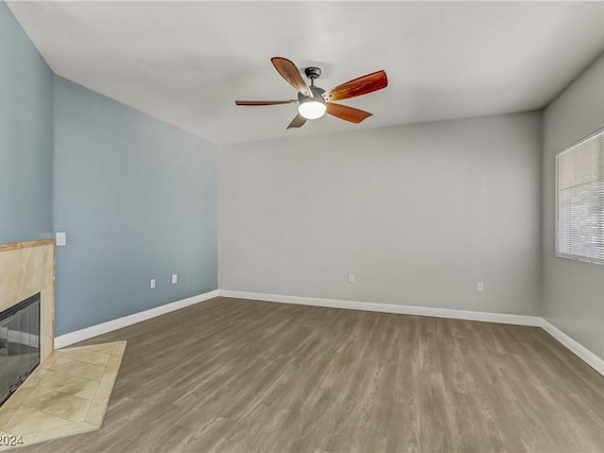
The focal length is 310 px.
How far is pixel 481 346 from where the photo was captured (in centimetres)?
312

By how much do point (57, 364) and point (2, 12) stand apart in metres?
2.69

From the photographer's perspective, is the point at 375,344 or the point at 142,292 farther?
the point at 142,292

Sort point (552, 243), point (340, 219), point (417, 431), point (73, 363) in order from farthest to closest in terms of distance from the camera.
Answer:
point (340, 219), point (552, 243), point (73, 363), point (417, 431)

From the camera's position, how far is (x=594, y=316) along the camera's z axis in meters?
2.65

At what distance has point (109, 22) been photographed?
2217mm

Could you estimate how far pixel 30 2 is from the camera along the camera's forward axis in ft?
6.73

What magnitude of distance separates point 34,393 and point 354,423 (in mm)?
2258

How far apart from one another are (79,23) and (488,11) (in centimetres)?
286

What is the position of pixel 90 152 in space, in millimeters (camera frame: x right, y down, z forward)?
(-2308, -812, 3390)

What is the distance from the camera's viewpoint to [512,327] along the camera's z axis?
3739mm

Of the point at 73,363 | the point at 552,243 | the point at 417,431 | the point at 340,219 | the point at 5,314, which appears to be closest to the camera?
the point at 417,431

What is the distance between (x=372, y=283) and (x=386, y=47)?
3086 mm

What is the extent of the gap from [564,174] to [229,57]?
355cm

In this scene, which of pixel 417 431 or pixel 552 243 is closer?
pixel 417 431

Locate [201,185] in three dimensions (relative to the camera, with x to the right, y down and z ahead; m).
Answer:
(-1.65, -0.68, 5.08)

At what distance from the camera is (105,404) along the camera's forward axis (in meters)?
2.05

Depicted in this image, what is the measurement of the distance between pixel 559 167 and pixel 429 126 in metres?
1.57

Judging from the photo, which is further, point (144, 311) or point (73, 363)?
point (144, 311)

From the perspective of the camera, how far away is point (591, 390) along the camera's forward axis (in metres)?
2.26

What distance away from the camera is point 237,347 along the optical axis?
308 cm

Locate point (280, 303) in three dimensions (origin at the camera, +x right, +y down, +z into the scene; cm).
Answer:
(-34, 123, 493)

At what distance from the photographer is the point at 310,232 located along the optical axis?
4926 mm
